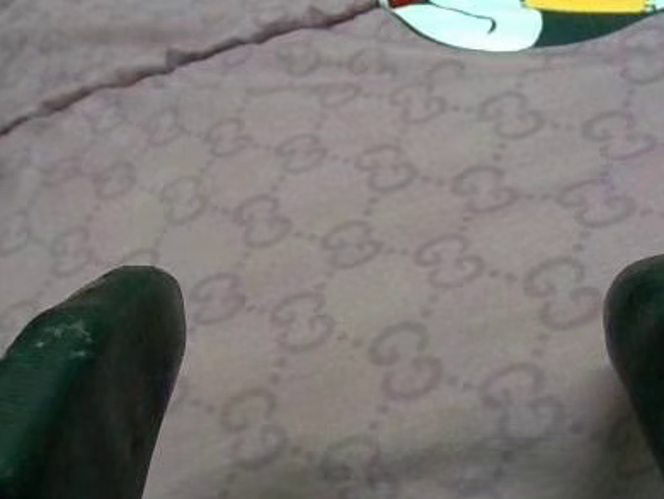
| nearest pick (the spot at (496,445), the spot at (266,348)) | the spot at (496,445) |
| measured depth of the spot at (239,179) | 181 millimeters |
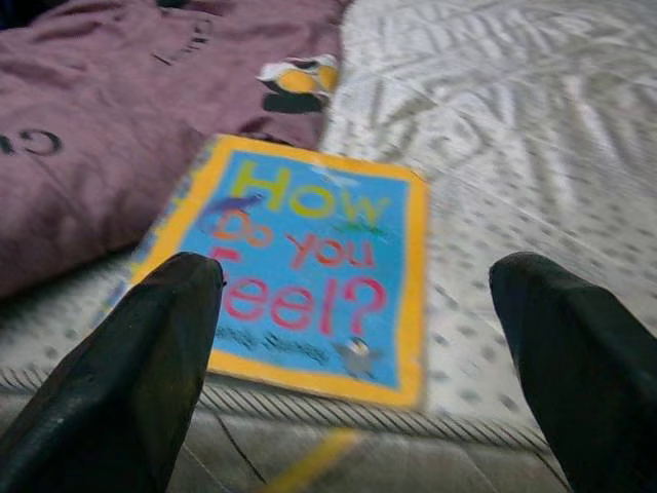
| nearest pick (the spot at (359,279), the spot at (603,223)) | the spot at (359,279) |
| measured depth of the spot at (533,471) | 182 millimeters |
